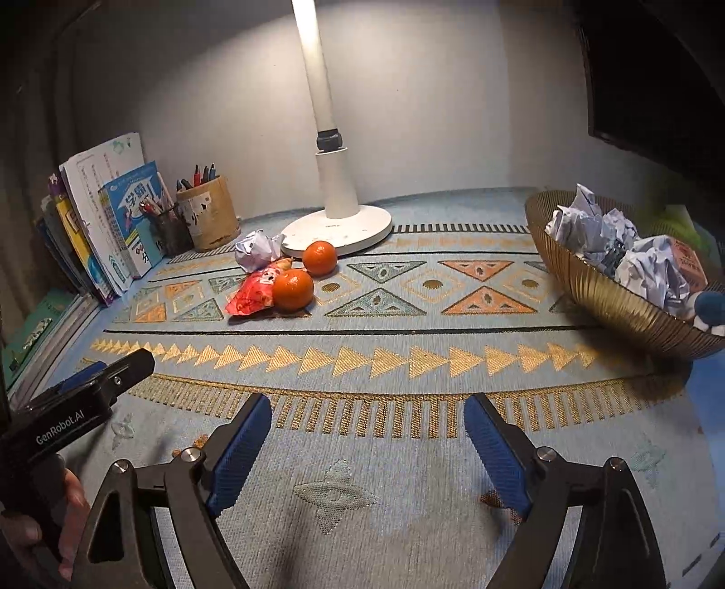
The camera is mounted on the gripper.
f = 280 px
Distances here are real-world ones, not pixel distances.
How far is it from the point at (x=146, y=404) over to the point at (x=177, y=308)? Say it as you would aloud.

one hundred fifty-four millimetres

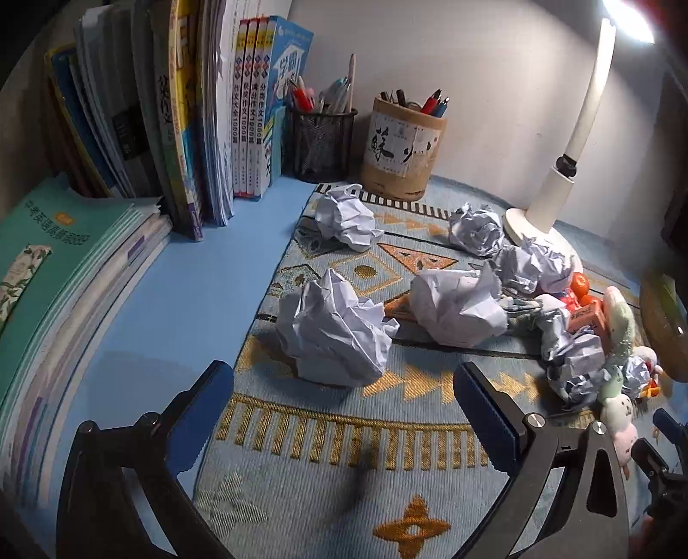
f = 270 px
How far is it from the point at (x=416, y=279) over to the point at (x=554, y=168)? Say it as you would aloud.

three hundred twenty-seven millimetres

